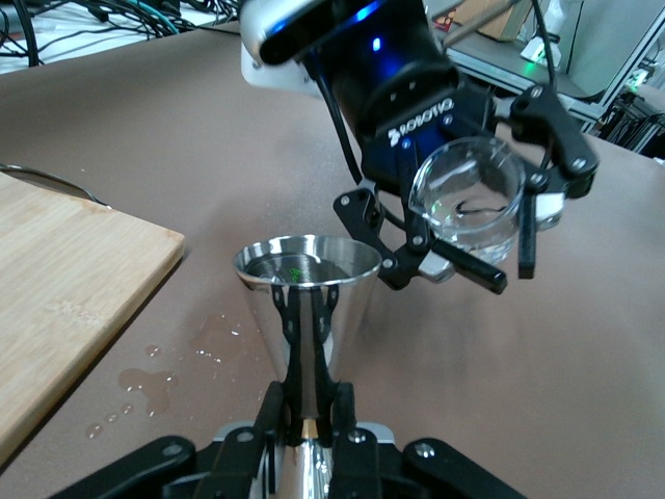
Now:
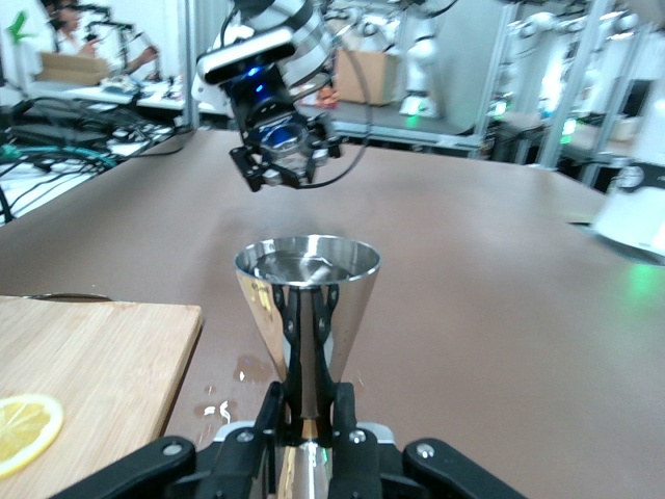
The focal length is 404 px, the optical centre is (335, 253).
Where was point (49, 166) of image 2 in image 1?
[107, 15]
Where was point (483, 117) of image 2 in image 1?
[620, 86]
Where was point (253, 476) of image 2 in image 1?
on the gripper
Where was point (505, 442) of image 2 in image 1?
out of view
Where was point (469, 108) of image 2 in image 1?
[605, 69]
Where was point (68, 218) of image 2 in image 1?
[95, 80]
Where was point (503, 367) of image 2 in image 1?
[536, 433]
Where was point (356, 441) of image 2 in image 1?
on the gripper
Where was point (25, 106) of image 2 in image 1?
out of view
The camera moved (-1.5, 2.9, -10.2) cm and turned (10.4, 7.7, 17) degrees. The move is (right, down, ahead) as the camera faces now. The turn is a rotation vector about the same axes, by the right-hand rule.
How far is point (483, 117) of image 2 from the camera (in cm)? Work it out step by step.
Match in image 1: (620, 86)
Lens distortion: small
Without the rotation = (620, 86) rotated by (-10.4, -7.7, -17) degrees = (489, 117)
Parallax in x = 489 − 483 = 6 px, too small to triangulate
Depth by eye ≈ 197.6 cm
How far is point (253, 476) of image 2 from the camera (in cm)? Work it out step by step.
Match in image 1: it moves with the camera, so can't triangulate
Depth by eye ≈ 9.9 cm
